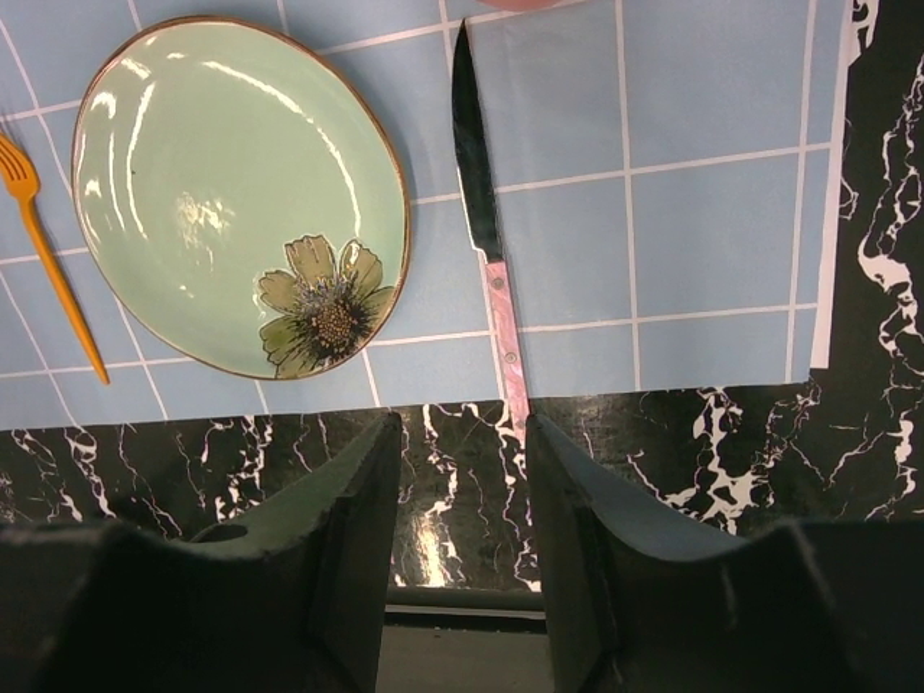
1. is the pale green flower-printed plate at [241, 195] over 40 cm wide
no
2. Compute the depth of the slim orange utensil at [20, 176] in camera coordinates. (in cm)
34.4 cm
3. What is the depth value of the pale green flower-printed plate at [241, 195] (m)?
0.322 m
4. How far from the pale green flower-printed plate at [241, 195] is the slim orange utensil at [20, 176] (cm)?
14.9 cm
